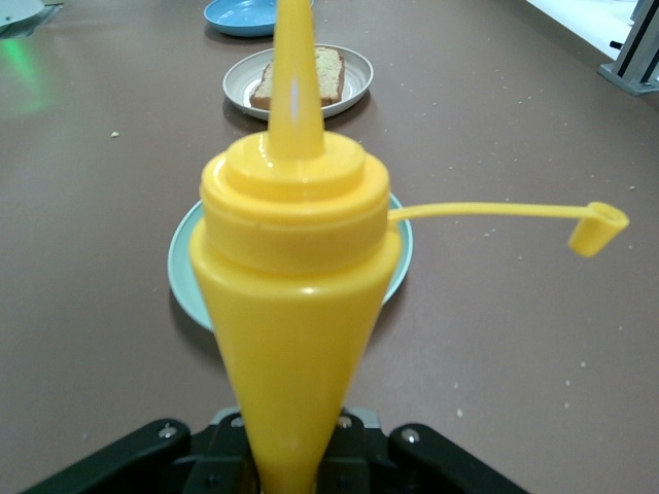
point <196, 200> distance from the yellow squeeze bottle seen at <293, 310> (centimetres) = 37
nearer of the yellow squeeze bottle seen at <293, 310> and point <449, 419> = yellow squeeze bottle seen at <293, 310>
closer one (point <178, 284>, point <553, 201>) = point <178, 284>
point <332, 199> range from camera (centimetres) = 7
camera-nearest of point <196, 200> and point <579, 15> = point <196, 200>
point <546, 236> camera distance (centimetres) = 35
